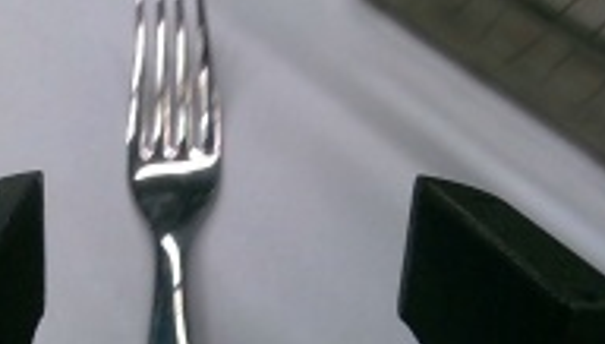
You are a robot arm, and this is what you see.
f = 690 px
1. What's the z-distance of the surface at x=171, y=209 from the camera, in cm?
16.9
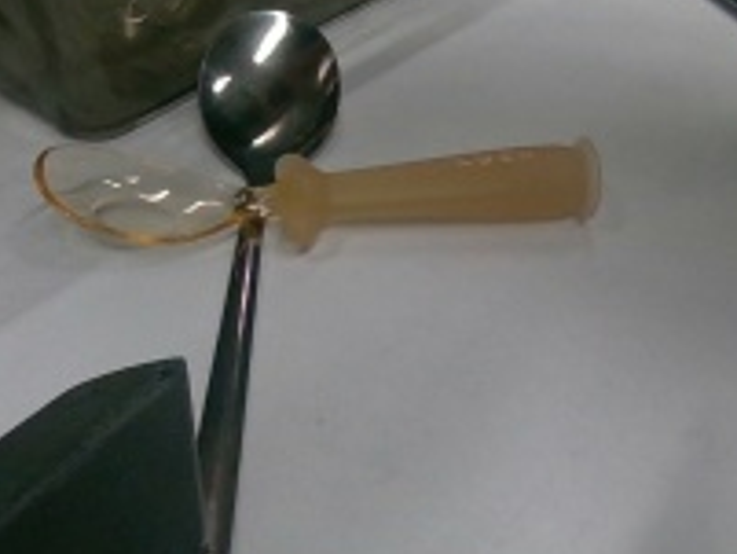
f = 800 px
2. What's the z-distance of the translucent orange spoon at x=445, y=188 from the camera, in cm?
20.0
